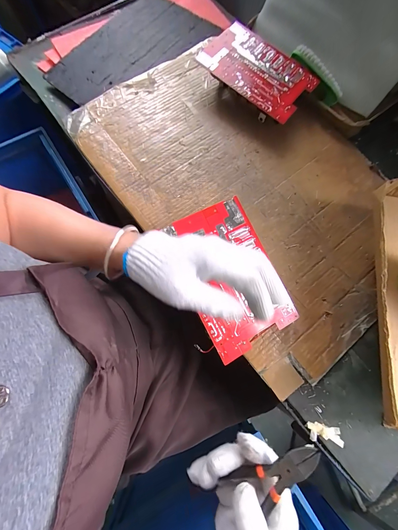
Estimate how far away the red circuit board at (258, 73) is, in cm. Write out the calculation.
Edges: (206, 44), (295, 109)
Physical span ≈ 20.1 cm
Apparent span = √((295 − 206)² + (109 − 44)²) = 110 px
Focal length ≈ 240 px
Depth = focal length × physical span / apparent span = 240 × 20.1 / 110 = 43.9 cm
